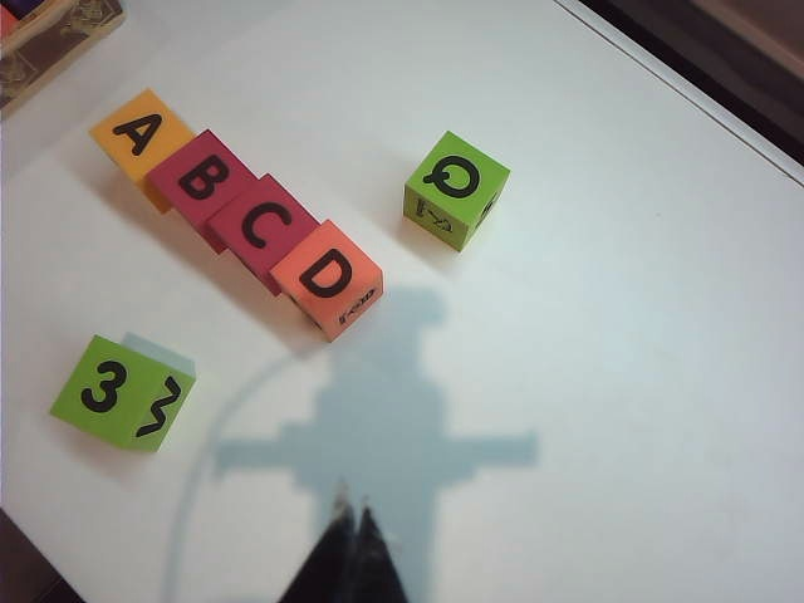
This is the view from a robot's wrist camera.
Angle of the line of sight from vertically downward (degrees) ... 15°
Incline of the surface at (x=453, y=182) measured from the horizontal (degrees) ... 1°
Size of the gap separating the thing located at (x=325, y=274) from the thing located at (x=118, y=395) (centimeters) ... 8 centimetres
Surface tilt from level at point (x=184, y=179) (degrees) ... 0°
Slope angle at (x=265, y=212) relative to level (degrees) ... 0°
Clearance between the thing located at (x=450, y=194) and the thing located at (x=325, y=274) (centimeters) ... 5 centimetres
